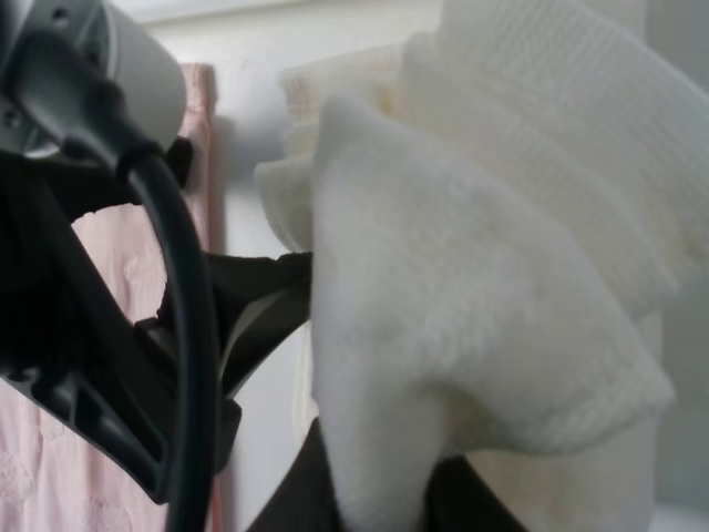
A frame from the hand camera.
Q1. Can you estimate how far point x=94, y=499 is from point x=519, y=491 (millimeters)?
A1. It comes to 334 mm.

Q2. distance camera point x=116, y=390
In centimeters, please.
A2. 17.8 cm or so.

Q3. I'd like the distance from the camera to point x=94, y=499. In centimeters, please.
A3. Roughly 37.7 cm from the viewpoint.

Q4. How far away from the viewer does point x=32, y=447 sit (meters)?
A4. 0.405 m, roughly.

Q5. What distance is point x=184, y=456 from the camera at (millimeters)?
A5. Close to 99 mm.

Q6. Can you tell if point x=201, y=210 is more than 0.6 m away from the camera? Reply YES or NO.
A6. NO.

